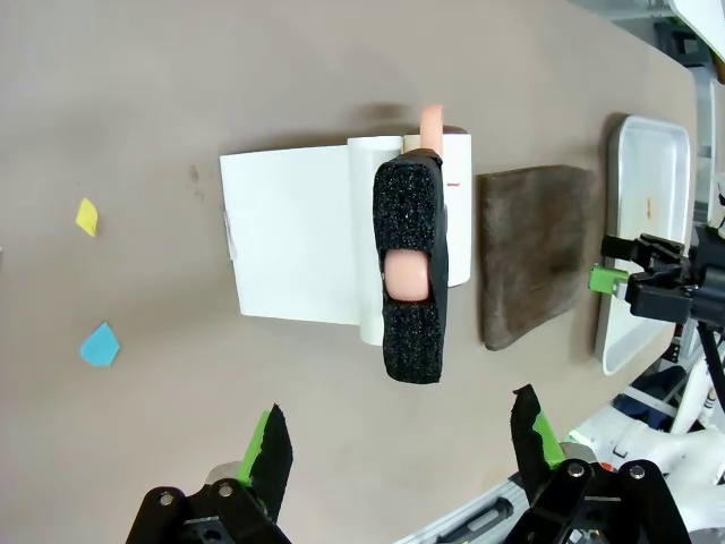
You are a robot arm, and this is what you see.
* **point-to-point distance the spot at pixel 557,234–the white stand @ 295,244:** 28.8 cm.
* **the white stand @ 295,244 depth:** 23.2 cm.
* **sensor-to-spot at pixel 511,333 distance:** 38.8 cm.
